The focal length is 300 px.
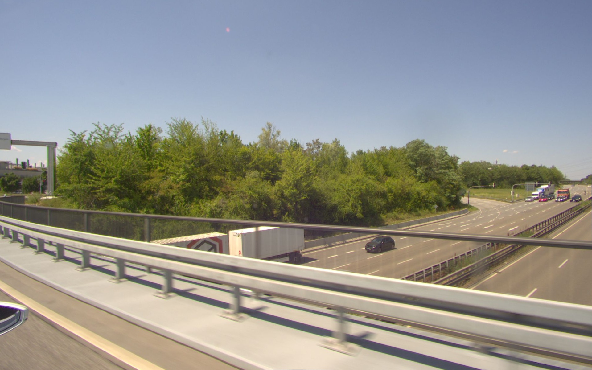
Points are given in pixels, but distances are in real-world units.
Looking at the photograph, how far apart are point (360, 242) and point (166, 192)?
85.0 feet

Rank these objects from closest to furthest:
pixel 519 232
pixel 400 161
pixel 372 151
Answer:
1. pixel 519 232
2. pixel 372 151
3. pixel 400 161

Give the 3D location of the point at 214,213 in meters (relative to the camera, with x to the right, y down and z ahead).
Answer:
(-9.30, 2.52, 34.49)

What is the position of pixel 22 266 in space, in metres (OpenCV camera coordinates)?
(-5.51, 1.47, 6.10)

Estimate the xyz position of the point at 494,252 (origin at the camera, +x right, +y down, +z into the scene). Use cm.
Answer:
(1981, 600, 3030)

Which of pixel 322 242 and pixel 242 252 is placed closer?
pixel 242 252

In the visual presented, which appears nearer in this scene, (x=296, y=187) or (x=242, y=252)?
(x=242, y=252)

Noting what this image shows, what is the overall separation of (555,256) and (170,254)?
37949mm

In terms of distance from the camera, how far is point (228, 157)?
42.2 meters

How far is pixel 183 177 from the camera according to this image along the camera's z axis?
3527cm

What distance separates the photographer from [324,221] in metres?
43.5

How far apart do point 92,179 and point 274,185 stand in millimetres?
22339

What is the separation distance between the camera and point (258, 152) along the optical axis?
149 ft

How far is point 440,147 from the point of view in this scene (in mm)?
78780

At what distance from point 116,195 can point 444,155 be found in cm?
6649

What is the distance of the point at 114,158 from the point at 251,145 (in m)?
17.6

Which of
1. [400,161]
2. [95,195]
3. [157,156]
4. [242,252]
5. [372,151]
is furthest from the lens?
[400,161]

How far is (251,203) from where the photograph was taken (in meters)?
37.7

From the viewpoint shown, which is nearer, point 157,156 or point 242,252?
point 242,252

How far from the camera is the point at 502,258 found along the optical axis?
2960 cm

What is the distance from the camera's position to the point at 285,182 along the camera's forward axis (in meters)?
38.5

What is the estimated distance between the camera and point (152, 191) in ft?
116

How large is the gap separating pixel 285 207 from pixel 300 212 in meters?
2.38
